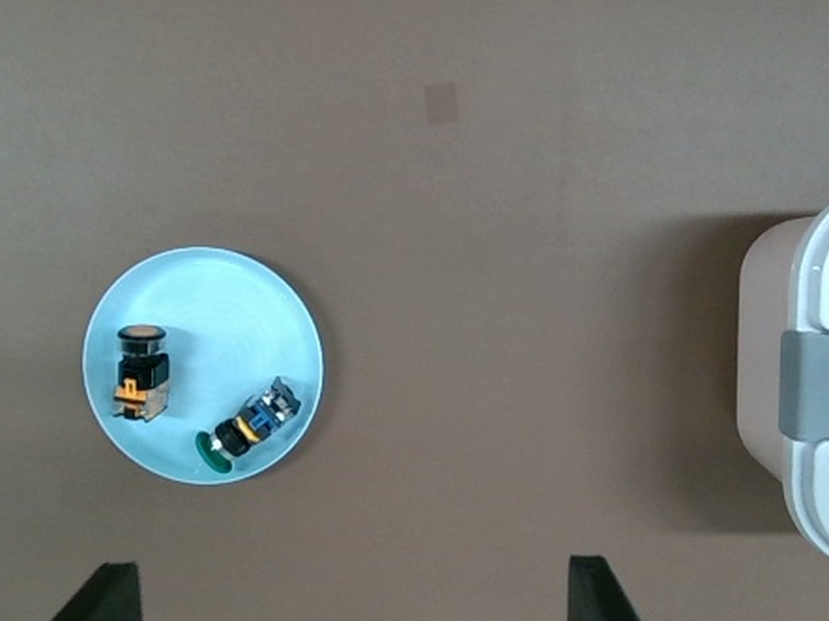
How far is the blue plate at (234, 320) from me, looking through this camera in centimetres? -> about 56.6cm
Determine whether the blue plate at (234, 320) is narrower than 40cm. -> yes
